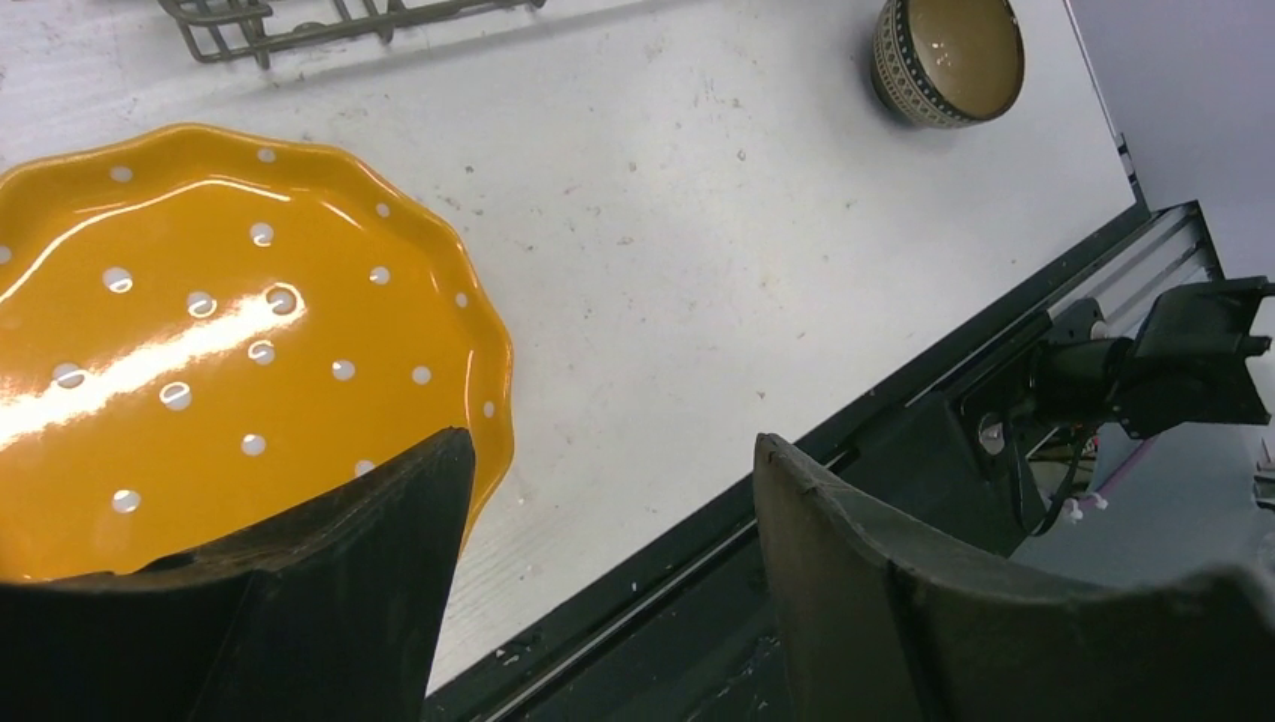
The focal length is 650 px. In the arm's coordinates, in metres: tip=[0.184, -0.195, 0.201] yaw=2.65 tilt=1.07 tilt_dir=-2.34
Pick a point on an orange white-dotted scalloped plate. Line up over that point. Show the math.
Orange white-dotted scalloped plate: pixel (254, 334)
Spot straight below the gripper: (452, 443)
Offset right in the picture ≈ -0.085 m
Offset up in the picture ≈ 0.041 m
Picture right, in the arm's axes = (cos(yaw), sin(yaw)) = (cos(2.65), sin(2.65)) = (-0.882, 0.472)
Picture up, in the arm's axes = (-sin(yaw), cos(yaw)) = (-0.472, -0.882)
Move = offset right × picture right + offset up × picture up = -0.085 × (-0.882, 0.472) + 0.041 × (-0.472, -0.882) = (0.056, -0.076) m
New position = tip + move = (0.184, -0.195) + (0.056, -0.076) = (0.240, -0.271) m
Length of the move = √(0.056² + (-0.076)²) = 0.094 m
Already lined up (within 0.02 m)? 0.094 ≥ 0.02, so no
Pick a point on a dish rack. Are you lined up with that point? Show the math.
Dish rack: pixel (232, 41)
Spot straight below the gripper: (452, 443)
Offset right in the picture ≈ -0.108 m
Offset up in the picture ≈ 0.180 m
Picture right, in the arm's axes = (cos(yaw), sin(yaw)) = (cos(2.65), sin(2.65)) = (-0.882, 0.472)
Picture up, in the arm's axes = (-sin(yaw), cos(yaw)) = (-0.472, -0.882)
Move = offset right × picture right + offset up × picture up = -0.108 × (-0.882, 0.472) + 0.180 × (-0.472, -0.882) = (0.010, -0.210) m
New position = tip + move = (0.184, -0.195) + (0.010, -0.210) = (0.194, -0.405) m
Length of the move = √(0.010² + (-0.210)²) = 0.210 m
Lined up (within 0.02 m)? 0.210 ≥ 0.02, so no
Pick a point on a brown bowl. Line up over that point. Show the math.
Brown bowl: pixel (949, 60)
Spot straight below the gripper: (452, 443)
Offset right in the picture ≈ 0.315 m
Offset up in the picture ≈ 0.264 m
Picture right, in the arm's axes = (cos(yaw), sin(yaw)) = (cos(2.65), sin(2.65)) = (-0.882, 0.472)
Picture up, in the arm's axes = (-sin(yaw), cos(yaw)) = (-0.472, -0.882)
Move = offset right × picture right + offset up × picture up = 0.315 × (-0.882, 0.472) + 0.264 × (-0.472, -0.882) = (-0.402, -0.084) m
New position = tip + move = (0.184, -0.195) + (-0.402, -0.084) = (-0.218, -0.279) m
Length of the move = √((-0.402)² + (-0.084)²) = 0.411 m
Already lined up (within 0.02 m)? 0.411 ≥ 0.02, so no
